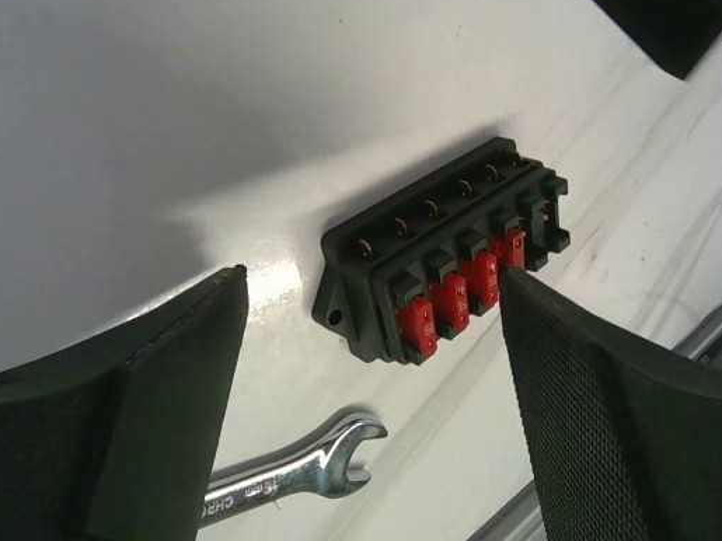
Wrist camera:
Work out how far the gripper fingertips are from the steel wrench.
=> approximately 0.091 m
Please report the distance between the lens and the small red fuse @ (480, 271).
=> approximately 0.185 m
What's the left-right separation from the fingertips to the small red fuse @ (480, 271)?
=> 0.042 m right
